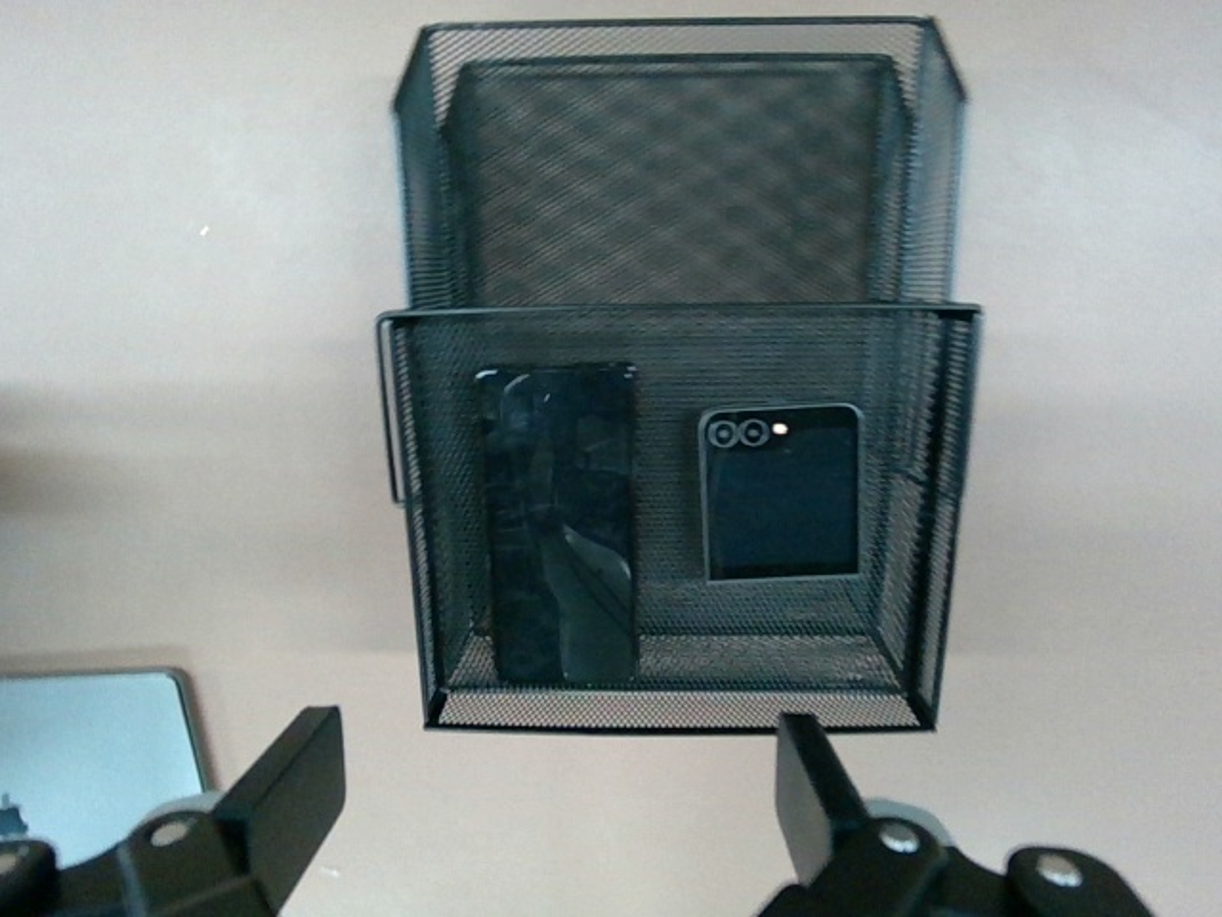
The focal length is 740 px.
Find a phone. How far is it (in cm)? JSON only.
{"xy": [558, 425], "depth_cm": 33.3}
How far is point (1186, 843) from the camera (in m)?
0.53
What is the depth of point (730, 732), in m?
0.35
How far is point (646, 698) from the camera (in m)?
0.37
